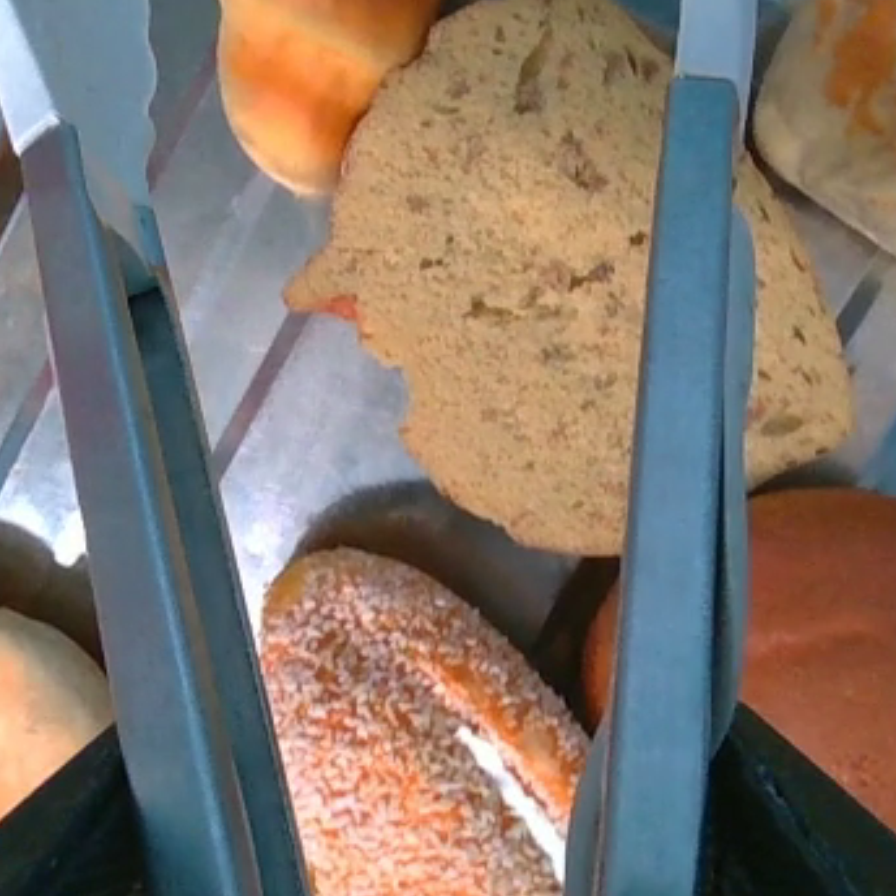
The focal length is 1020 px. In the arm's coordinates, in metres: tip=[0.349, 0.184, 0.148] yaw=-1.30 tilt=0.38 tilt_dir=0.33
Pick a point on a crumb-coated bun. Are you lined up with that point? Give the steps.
Crumb-coated bun: at (433, 756)
Where the gripper would land: (452, 505)
Gap right in the image ≈ -0.004 m
Gap up in the image ≈ -0.044 m
Image right, in the arm's axes = (cos(yaw), sin(yaw)) = (cos(-1.30), sin(-1.30)) = (0.267, -0.964)
Image up, in the arm's axes = (-sin(yaw), cos(yaw)) = (0.964, 0.267)
Move = gap right × image right + gap up × image up = -0.004 × (0.267, -0.964) + (-0.044) × (0.964, 0.267) = (-0.043, -0.008) m
New position = tip + move = (0.349, 0.184) + (-0.043, -0.008) = (0.306, 0.176) m
Distance to move = √((-0.043)² + (-0.008)²) = 0.044 m
Lined up (within 0.02 m)? 0.044 ≥ 0.02, so no
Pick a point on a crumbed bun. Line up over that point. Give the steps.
Crumbed bun: at (485, 253)
Where the gripper would land: (452, 505)
Gap right in the image ≈ 0.007 m
Gap up in the image ≈ 0.050 m
Image right, in the arm's axes = (cos(yaw), sin(yaw)) = (cos(-1.30), sin(-1.30)) = (0.267, -0.964)
Image up, in the arm's axes = (-sin(yaw), cos(yaw)) = (0.964, 0.267)
Move = gap right × image right + gap up × image up = 0.007 × (0.267, -0.964) + 0.050 × (0.964, 0.267) = (0.050, 0.007) m
New position = tip + move = (0.349, 0.184) + (0.050, 0.007) = (0.399, 0.191) m
Distance to move = √(0.050² + 0.007²) = 0.050 m
Lined up to begin with (within 0.02 m)? 0.050 ≥ 0.02, so no
